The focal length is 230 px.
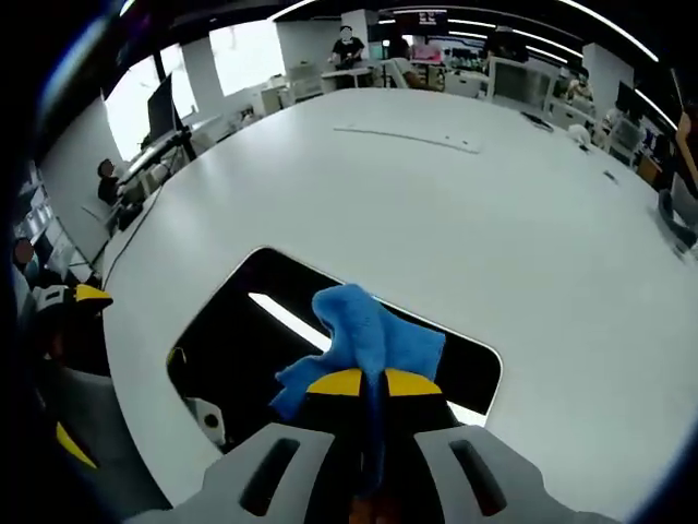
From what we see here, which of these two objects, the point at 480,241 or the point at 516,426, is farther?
the point at 480,241

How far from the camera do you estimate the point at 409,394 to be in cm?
8.0

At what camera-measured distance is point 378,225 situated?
0.216m

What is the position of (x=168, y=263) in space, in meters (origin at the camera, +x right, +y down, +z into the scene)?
(-0.259, -0.005, 0.227)

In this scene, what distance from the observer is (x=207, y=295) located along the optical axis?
18.6 centimetres

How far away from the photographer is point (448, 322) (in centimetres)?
14.8

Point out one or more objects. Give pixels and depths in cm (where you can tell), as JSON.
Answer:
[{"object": "dark rectangular mirror", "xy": [233, 333]}, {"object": "crumpled blue cloth", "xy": [364, 333], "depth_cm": 11.9}, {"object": "round white table", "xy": [458, 207], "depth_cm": 22.1}]

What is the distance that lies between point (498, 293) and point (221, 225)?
0.312 meters

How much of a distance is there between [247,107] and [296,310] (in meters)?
5.598

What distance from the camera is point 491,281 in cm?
16.4

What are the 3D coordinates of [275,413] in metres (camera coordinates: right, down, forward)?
(-0.055, 0.092, 0.117)

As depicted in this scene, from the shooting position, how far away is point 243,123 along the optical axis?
11.633 feet

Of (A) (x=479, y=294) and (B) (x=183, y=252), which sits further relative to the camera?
(B) (x=183, y=252)

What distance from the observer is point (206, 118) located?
3179 mm

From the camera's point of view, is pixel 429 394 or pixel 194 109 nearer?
pixel 429 394

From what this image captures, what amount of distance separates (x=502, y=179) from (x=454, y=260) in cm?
17.5

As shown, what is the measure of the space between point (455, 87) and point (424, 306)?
2.697 metres

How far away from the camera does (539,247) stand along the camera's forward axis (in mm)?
178
